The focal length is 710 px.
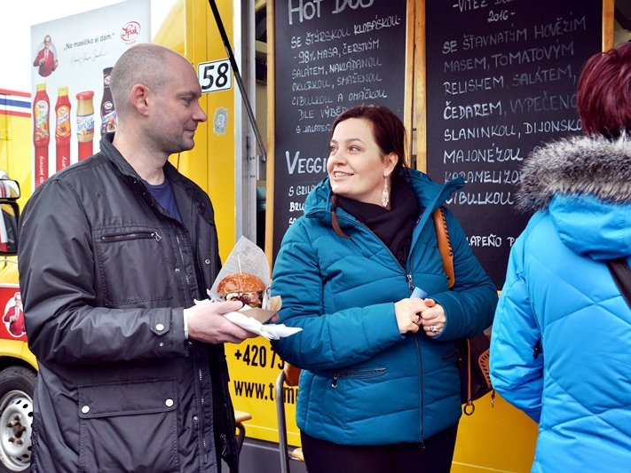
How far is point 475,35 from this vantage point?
372 cm

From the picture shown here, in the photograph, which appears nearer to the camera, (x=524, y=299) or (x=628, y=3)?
(x=524, y=299)

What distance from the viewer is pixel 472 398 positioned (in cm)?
265

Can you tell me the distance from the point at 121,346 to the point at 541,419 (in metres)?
1.15

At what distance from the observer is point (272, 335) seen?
6.99 ft

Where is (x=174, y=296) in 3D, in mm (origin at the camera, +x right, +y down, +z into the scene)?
(-450, 192, 2260)

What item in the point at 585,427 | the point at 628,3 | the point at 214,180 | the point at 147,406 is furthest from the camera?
the point at 214,180

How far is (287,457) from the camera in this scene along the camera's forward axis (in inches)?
132

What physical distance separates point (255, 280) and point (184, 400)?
44cm

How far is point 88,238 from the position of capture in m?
2.12

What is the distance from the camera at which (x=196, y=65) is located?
4.54 metres

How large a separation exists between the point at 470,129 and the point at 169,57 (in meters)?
1.87

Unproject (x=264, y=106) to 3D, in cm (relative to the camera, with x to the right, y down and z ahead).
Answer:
(-33, -84, 460)

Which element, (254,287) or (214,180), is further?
(214,180)

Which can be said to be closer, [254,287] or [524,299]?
[524,299]

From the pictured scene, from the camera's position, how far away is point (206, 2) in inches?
177

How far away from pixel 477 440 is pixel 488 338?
2.58 feet

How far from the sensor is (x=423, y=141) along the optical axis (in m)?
3.89

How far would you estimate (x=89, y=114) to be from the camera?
17.1 feet

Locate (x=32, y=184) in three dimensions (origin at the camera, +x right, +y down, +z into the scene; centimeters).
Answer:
(-226, -42, 567)

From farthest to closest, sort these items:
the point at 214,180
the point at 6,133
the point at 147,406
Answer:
the point at 6,133 > the point at 214,180 > the point at 147,406

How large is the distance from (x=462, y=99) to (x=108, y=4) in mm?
2756

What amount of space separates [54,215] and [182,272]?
43 cm
